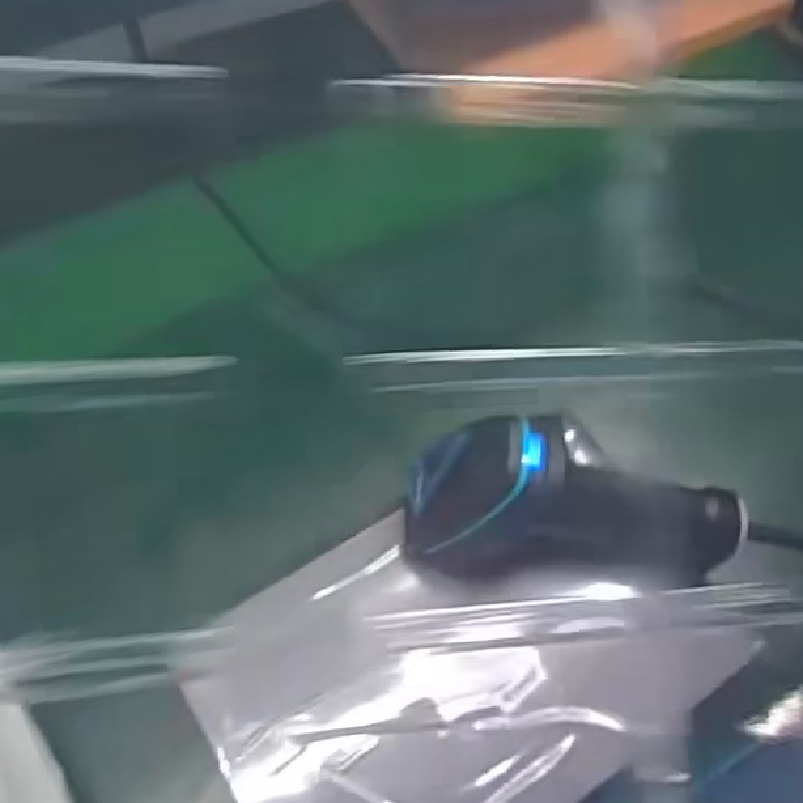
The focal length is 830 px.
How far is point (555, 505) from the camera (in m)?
0.389
